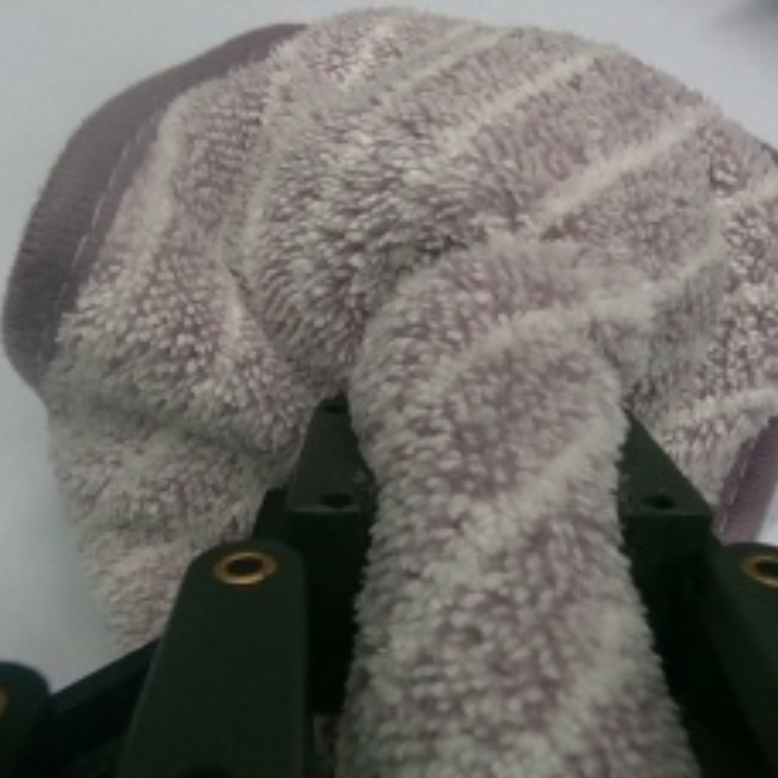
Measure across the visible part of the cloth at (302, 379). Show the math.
Physical size: about 10.7 cm
Endpoints: (9, 291), (761, 517)
Apparent size = sqrt((761 - 9)^2 + (517 - 291)^2) = 785 px
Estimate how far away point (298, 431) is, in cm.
9.4
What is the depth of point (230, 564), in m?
0.07
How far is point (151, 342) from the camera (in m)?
0.09
